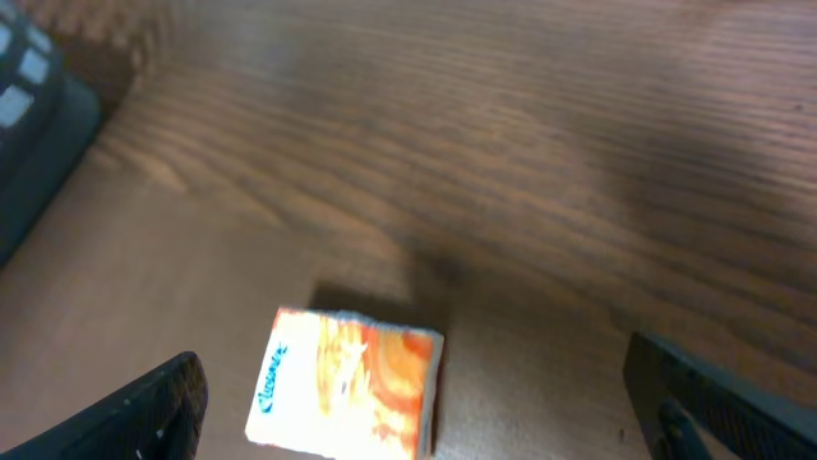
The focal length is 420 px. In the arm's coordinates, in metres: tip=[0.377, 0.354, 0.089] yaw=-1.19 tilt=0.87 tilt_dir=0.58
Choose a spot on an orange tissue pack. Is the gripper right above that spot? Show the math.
Orange tissue pack: at (341, 408)
Spot straight below the gripper: (453, 396)
Error right in the image ≈ -0.039 m
Error up in the image ≈ -0.006 m
Image right, in the arm's axes = (cos(yaw), sin(yaw)) = (cos(-1.19), sin(-1.19)) = (0.372, -0.928)
Image up, in the arm's axes = (-sin(yaw), cos(yaw)) = (0.928, 0.372)
Move = error right × image right + error up × image up = -0.039 × (0.372, -0.928) + (-0.006) × (0.928, 0.372) = (-0.020, 0.034) m
Target = tip + move = (0.377, 0.354) + (-0.020, 0.034) = (0.357, 0.388) m
Length of the move = √((-0.020)² + 0.034²) = 0.039 m
Lined up (within 0.02 m)? 0.039 ≥ 0.02, so no
